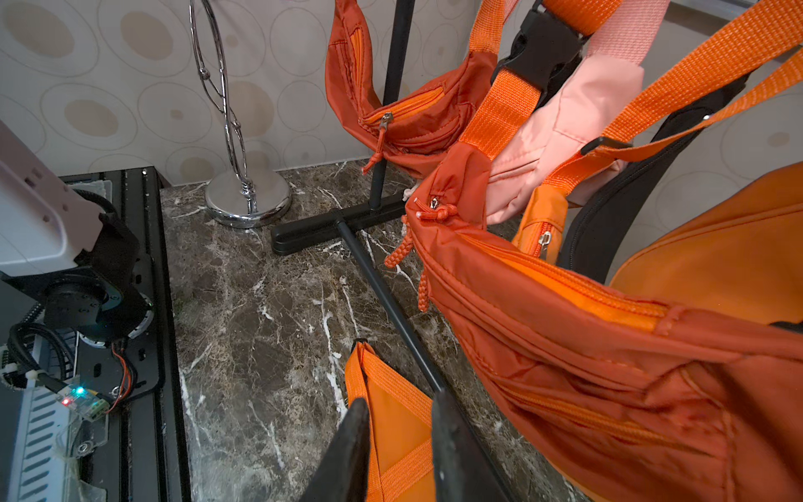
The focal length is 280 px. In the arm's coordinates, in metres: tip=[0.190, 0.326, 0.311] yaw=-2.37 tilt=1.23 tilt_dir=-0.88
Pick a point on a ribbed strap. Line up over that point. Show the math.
Ribbed strap: pixel (393, 385)
Where the gripper would land: (345, 495)
Offset right in the image ≈ 0.046 m
Offset up in the image ≈ 0.102 m
Image right, in the arm's axes = (cos(yaw), sin(yaw)) = (cos(-2.37), sin(-2.37)) = (-0.717, -0.697)
Image up, in the arm's axes = (-sin(yaw), cos(yaw)) = (0.697, -0.717)
Move = offset right * image right + offset up * image up = 0.046 * (-0.717, -0.697) + 0.102 * (0.697, -0.717) = (0.038, -0.105) m
Goal = tip + move = (0.190, 0.326) + (0.038, -0.105) = (0.228, 0.221) m
Length of the move = sqrt(0.038^2 + (-0.105)^2) = 0.112 m
Lined up before the move (within 0.02 m)? 0.112 >= 0.02, so no
